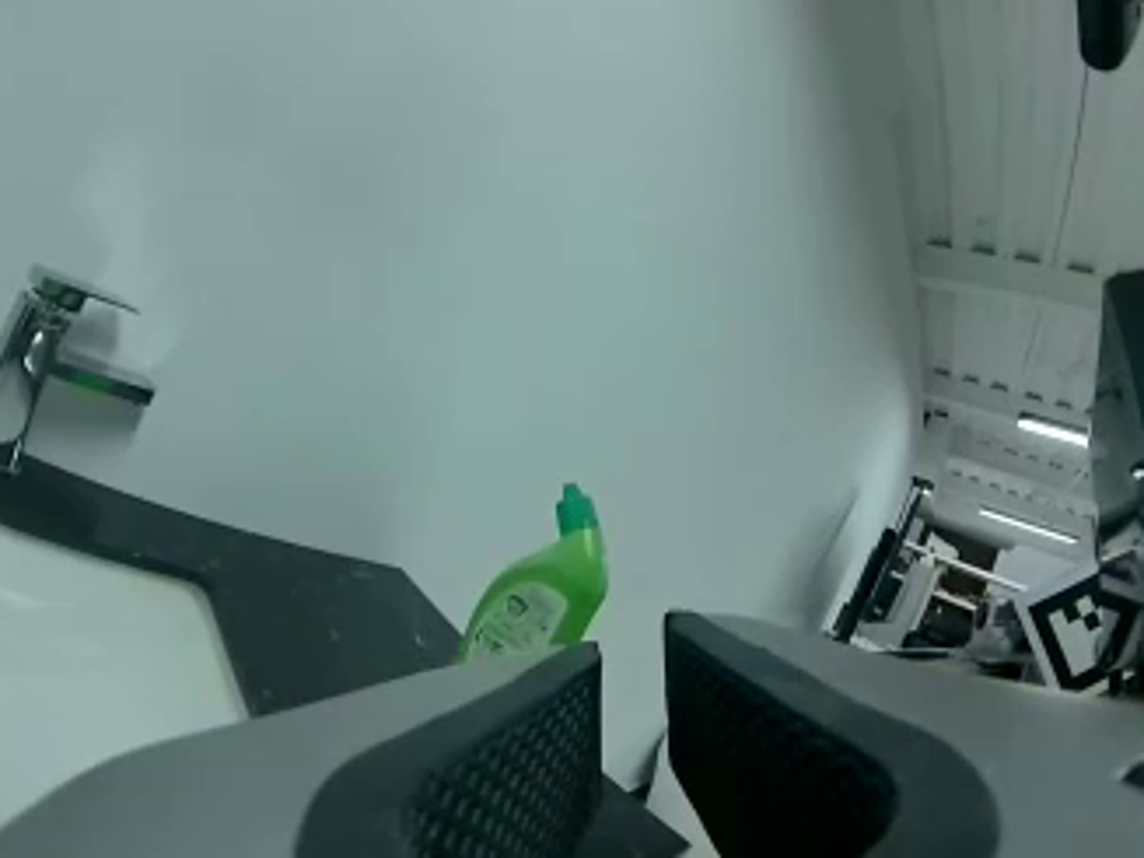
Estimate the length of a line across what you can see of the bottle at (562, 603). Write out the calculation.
Real span ≈ 7.5 cm
Endpoints: (513, 565), (590, 625)
Span in the image = √((590 − 513)² + (625 − 565)²) = 98 px
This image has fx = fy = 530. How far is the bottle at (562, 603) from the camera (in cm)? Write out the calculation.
Depth = focal length × real span ÷ span in the image = 530 × 7.5 ÷ 98 = 40.6 cm
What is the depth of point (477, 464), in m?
0.75
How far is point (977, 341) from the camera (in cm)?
313.4
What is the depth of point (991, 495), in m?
4.95
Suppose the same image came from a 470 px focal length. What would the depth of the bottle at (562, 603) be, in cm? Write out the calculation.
Depth = focal length × real span ÷ span in the image = 470 × 7.5 ÷ 98 = 36.0 cm
